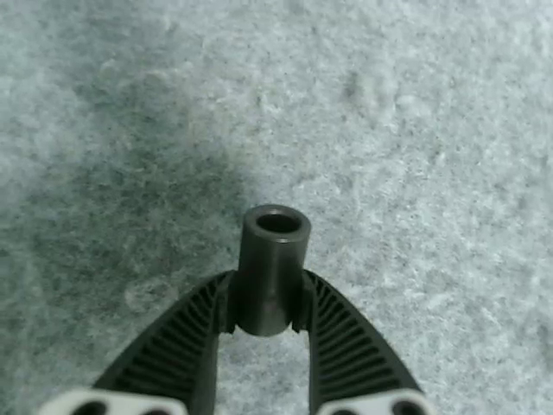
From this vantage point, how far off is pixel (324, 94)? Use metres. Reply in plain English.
Estimated at 0.176 meters.
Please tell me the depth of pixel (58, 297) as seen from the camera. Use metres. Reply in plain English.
It's about 0.136 meters away.
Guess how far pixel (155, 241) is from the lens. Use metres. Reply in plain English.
0.146 meters or so.
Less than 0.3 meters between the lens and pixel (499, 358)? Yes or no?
yes
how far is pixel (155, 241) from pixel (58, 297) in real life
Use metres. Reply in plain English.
Just about 0.037 meters.
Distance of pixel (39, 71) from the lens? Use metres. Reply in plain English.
0.154 meters.
